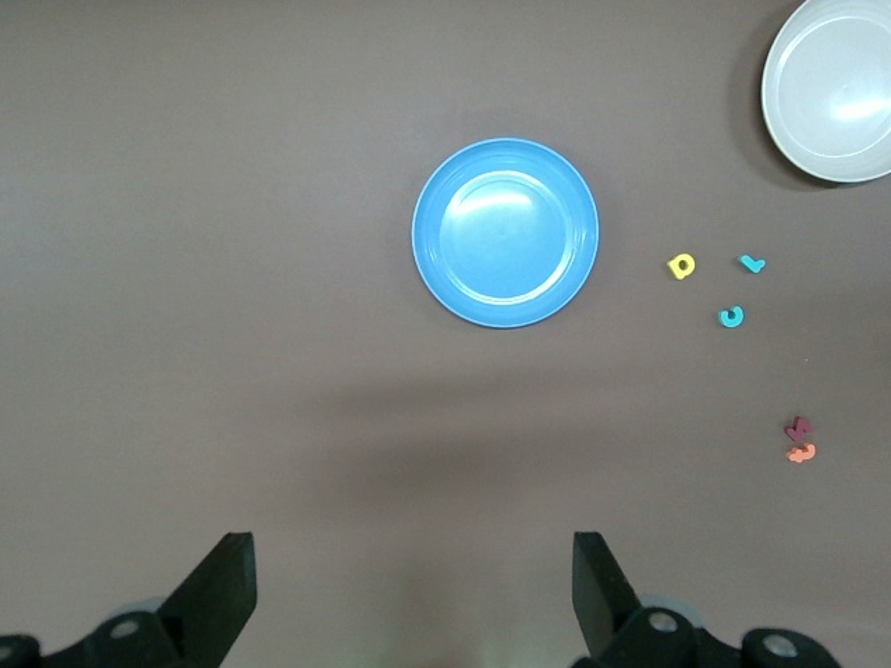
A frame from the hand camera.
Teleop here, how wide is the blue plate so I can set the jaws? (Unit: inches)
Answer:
7.7 inches
